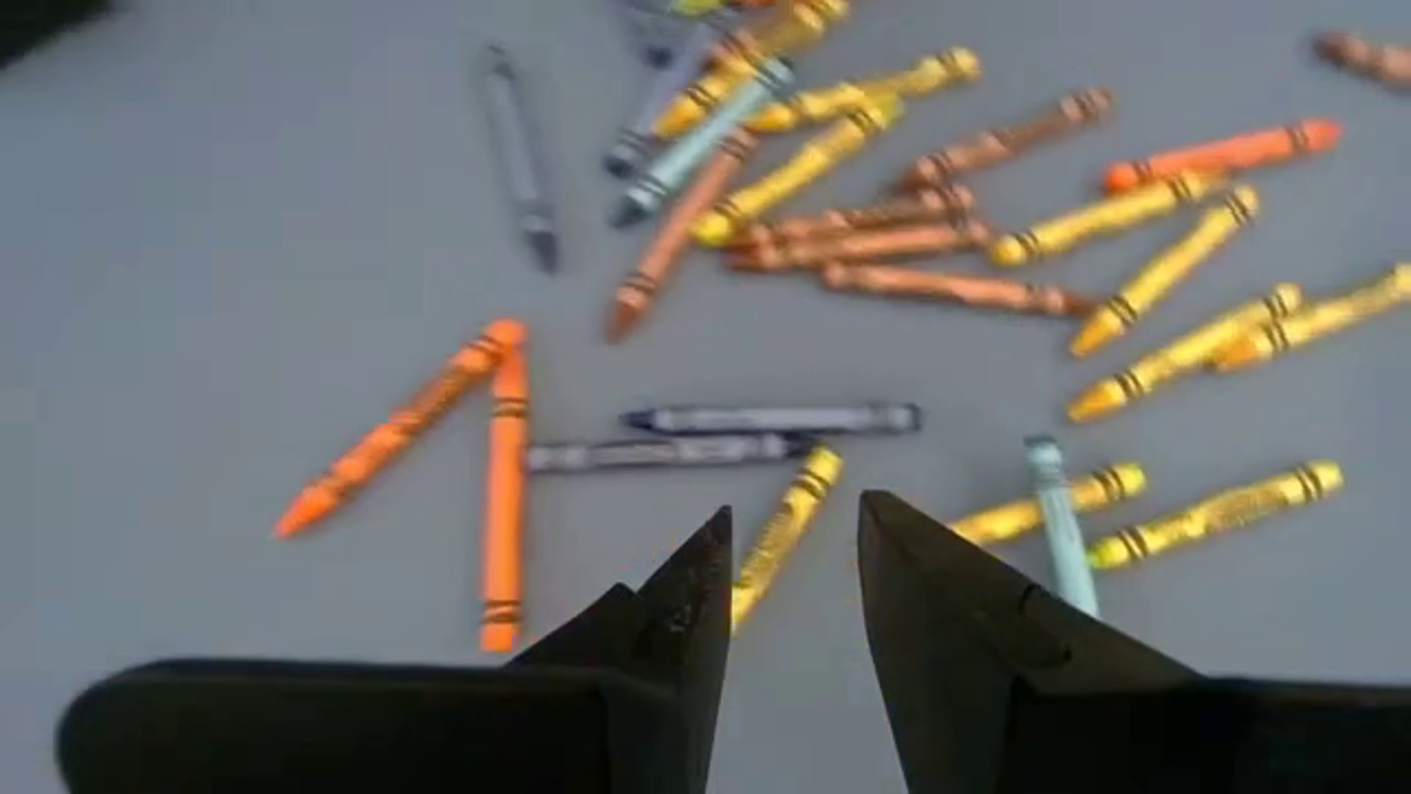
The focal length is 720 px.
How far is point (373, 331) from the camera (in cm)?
23.1
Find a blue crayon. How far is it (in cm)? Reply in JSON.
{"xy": [1046, 455], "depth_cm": 20.7}
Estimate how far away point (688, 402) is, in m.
0.226
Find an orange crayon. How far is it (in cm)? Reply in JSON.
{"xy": [481, 353], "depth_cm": 22.4}
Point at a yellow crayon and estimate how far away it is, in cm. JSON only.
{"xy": [1251, 503], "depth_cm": 21.4}
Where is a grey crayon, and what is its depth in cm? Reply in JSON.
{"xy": [512, 131], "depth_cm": 25.2}
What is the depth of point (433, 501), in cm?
21.5
